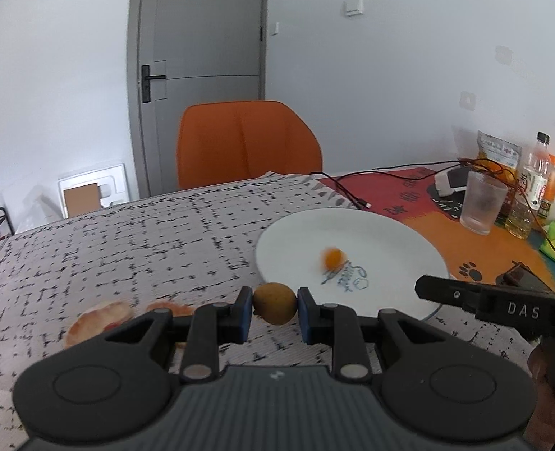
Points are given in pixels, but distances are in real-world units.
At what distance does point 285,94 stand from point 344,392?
1.621 m

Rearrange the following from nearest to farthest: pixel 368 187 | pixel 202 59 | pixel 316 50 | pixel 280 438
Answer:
pixel 280 438 < pixel 368 187 < pixel 316 50 < pixel 202 59

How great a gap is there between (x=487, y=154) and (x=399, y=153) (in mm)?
380

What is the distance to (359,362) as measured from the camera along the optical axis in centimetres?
6.3

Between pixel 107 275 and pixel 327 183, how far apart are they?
0.432 metres

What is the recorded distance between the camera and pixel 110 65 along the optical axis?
1111 mm

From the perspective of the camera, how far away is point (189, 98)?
144.6 centimetres

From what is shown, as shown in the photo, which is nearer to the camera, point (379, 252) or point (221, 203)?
point (379, 252)

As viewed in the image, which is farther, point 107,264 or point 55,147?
point 55,147

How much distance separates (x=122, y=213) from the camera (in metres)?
0.406

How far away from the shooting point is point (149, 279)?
10.41 inches

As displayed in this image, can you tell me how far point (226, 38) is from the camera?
1.366 metres

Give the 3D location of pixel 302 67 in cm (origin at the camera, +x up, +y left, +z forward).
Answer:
(84.6, -13.5, 124.4)

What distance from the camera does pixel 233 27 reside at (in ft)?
4.417

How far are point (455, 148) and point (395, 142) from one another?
0.840ft

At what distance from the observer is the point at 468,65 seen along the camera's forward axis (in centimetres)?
53.2

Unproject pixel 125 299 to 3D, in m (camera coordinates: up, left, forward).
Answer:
(-0.075, 0.157, 0.236)

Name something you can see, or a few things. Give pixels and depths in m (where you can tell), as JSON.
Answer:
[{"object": "black cable", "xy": [361, 202]}, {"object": "grey door", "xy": [207, 62], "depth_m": 1.389}, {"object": "snack bag", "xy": [498, 152], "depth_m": 0.501}, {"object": "clear bottle", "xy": [531, 191]}, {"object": "orange chair", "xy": [247, 143], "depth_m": 0.802}, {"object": "ribbed glass", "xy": [482, 202]}]
